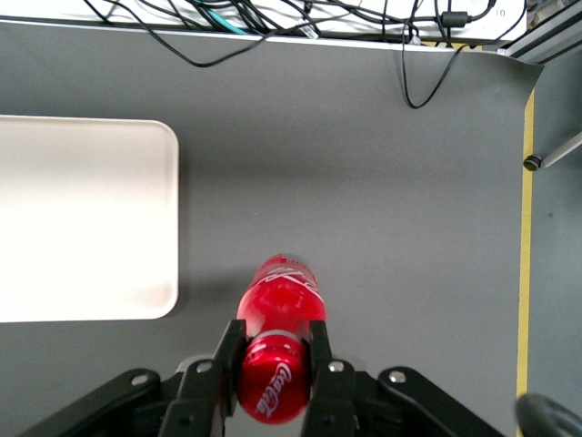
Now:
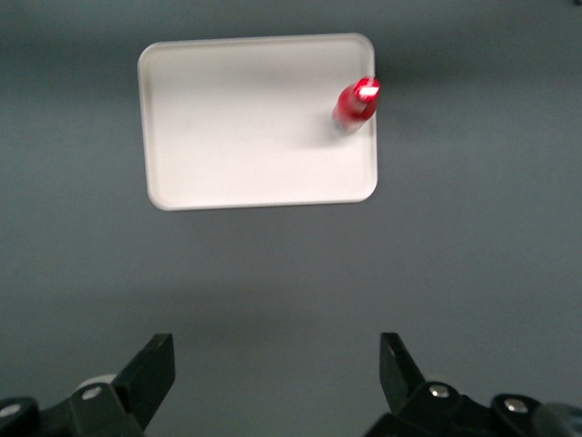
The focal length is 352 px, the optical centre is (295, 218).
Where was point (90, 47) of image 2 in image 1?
out of view
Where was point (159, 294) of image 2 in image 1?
out of view
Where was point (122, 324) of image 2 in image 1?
out of view
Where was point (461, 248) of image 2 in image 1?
hidden
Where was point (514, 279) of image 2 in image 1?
hidden
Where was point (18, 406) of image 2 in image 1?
on the gripper
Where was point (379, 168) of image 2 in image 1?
[184, 279]
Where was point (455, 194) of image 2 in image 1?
hidden
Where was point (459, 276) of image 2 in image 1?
hidden
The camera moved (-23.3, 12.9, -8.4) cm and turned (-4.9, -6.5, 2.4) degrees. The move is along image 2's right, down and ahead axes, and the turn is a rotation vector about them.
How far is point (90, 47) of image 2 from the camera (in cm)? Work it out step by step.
Same point in image 1: out of view, so can't triangulate
Depth ≈ 56.2 cm
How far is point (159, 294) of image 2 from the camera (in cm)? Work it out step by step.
Same point in image 1: out of view, so can't triangulate
Depth ≈ 59.7 cm
